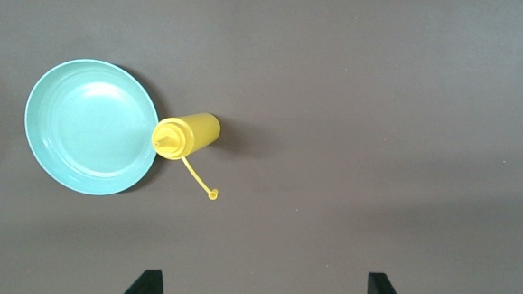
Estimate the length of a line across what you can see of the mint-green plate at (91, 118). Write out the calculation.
True span ≈ 20.0 cm
Edges: (85, 193), (96, 59)
Span in pixels = √((96 − 85)² + (193 − 59)²) = 134 px
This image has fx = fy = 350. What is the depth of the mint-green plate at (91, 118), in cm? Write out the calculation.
Distance = focal length × true span ÷ span in pixels = 350 × 20.0 ÷ 134 = 52.2 cm
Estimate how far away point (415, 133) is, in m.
0.523
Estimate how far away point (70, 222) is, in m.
0.562
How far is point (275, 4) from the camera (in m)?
0.495
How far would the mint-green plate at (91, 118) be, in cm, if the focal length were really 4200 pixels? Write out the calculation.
Distance = focal length × true span ÷ span in pixels = 4200 × 20.0 ÷ 134 = 626.9 cm
